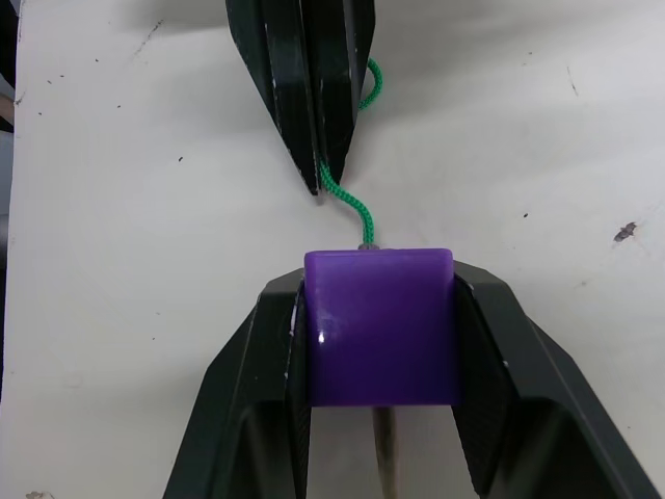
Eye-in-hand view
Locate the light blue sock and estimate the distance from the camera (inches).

I don't see a light blue sock.

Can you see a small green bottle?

No

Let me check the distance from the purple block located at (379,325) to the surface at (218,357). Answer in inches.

Somewhere around 1.2in.

